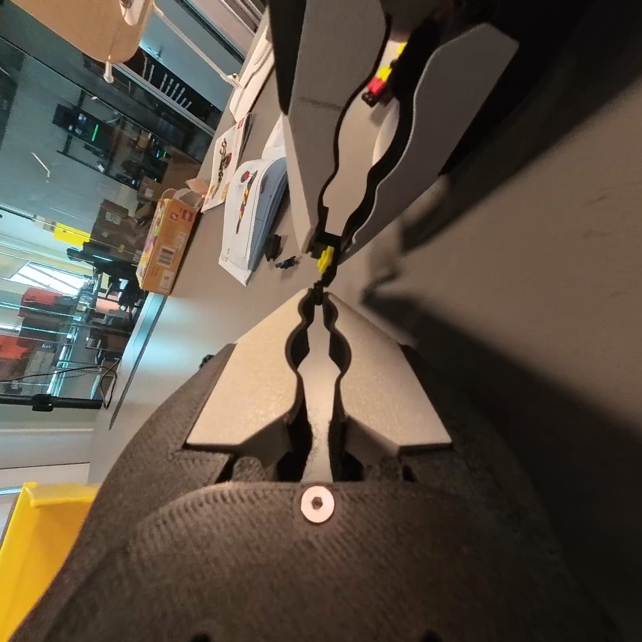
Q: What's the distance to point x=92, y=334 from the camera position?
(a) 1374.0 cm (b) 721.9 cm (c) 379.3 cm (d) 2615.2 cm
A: c
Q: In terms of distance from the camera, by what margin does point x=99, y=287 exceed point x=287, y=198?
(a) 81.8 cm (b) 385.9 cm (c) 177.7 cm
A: b
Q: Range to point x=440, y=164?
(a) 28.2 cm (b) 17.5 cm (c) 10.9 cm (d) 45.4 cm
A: c
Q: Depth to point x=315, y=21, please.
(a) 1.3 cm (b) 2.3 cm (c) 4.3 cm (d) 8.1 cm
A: d
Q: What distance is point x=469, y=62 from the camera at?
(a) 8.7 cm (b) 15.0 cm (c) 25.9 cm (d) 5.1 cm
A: a
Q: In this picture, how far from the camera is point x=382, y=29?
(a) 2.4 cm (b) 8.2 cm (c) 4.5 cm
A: b
